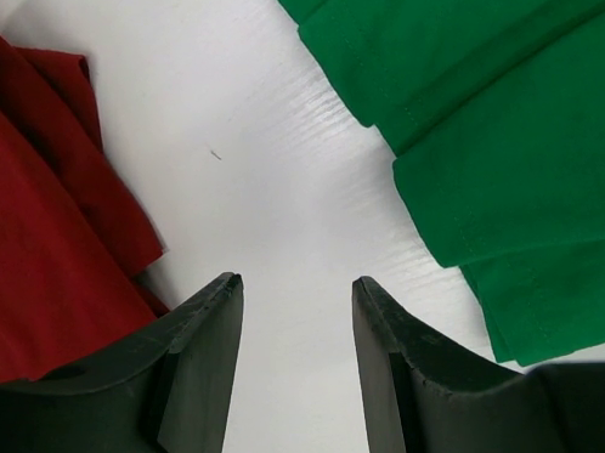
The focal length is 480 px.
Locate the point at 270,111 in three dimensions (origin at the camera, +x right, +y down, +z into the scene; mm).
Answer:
(-14, -51, 209)

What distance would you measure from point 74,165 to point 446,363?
20.9 centimetres

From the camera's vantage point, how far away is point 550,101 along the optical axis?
158 millimetres

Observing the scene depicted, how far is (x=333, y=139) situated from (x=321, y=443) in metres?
0.19

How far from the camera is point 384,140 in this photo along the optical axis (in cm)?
19.5

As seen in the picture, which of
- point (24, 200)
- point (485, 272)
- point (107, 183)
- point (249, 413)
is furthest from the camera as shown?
point (249, 413)

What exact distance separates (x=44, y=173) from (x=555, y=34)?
0.21 meters

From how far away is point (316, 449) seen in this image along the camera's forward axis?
0.962 ft

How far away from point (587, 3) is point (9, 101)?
0.24m

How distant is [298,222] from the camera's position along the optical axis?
0.23m

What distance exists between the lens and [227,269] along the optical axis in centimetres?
25.5

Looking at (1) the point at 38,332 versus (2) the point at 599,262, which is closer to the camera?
(2) the point at 599,262

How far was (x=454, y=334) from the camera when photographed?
223 millimetres

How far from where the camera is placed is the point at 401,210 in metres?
0.21

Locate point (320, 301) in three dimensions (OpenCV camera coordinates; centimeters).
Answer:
(0.9, 3.8, 24.3)

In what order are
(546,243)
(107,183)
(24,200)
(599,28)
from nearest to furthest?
(599,28)
(546,243)
(24,200)
(107,183)

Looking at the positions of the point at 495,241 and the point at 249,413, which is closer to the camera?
the point at 495,241

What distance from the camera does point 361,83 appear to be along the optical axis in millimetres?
171

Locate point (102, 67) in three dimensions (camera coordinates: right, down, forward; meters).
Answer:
(-0.096, -0.077, 0.230)

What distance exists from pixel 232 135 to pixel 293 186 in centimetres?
3.7

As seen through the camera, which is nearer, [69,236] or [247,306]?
[69,236]

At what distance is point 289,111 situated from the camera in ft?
0.67

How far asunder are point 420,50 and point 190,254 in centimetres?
16.0
